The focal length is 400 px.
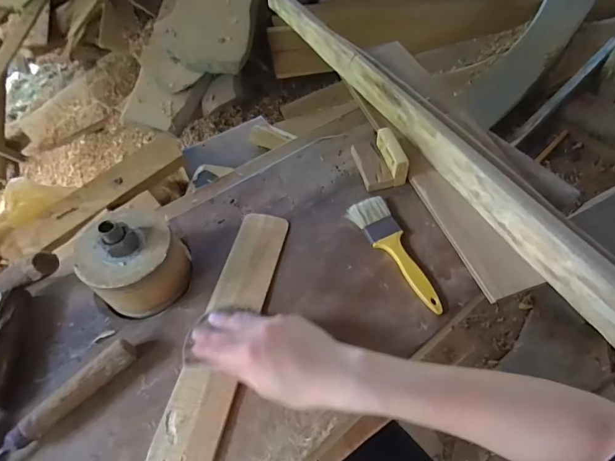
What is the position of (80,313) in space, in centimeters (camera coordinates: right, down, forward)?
(-26.0, 9.7, 48.8)

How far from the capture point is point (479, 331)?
118.6 cm

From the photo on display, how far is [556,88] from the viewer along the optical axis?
5.386 ft

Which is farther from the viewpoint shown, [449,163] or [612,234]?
[612,234]

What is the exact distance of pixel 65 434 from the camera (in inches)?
16.34

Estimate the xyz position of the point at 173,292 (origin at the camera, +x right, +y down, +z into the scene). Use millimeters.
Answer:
(-154, 72, 480)

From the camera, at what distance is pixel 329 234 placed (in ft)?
1.72

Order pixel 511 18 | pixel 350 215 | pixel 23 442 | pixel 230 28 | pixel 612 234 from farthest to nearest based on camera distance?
pixel 511 18 > pixel 230 28 > pixel 612 234 > pixel 350 215 > pixel 23 442

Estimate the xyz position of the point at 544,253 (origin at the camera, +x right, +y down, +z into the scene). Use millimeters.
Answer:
(278, 27, 442)

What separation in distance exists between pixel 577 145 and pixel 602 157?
0.337 ft

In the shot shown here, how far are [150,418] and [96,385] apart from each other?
0.213 ft

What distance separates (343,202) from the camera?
553mm

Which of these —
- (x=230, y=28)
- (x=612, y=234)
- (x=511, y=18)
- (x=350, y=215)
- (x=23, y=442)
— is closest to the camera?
(x=23, y=442)

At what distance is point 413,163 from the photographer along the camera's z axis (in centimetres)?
58.3

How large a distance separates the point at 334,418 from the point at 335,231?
0.23m

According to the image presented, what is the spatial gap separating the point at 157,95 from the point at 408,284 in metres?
1.40

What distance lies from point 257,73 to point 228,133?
1.19 metres

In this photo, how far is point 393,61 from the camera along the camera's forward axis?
0.74 m

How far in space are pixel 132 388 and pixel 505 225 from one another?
1.530 ft

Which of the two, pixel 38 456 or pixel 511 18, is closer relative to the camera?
pixel 38 456

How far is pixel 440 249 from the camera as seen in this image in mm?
504

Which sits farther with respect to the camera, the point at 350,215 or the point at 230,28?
the point at 230,28

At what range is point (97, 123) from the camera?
181.6 cm
